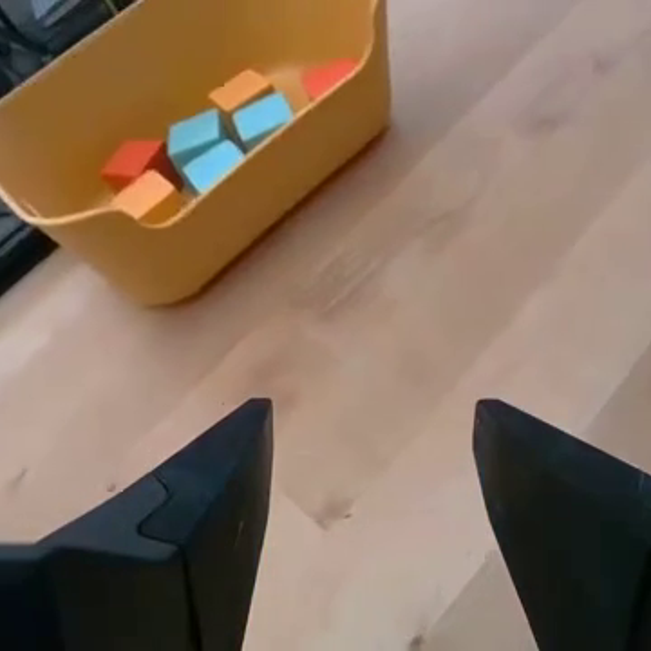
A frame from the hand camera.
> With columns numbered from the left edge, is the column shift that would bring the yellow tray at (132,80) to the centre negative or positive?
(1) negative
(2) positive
2
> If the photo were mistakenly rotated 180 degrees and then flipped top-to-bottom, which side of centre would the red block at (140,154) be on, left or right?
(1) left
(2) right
2
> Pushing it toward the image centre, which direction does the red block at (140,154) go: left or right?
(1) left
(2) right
2
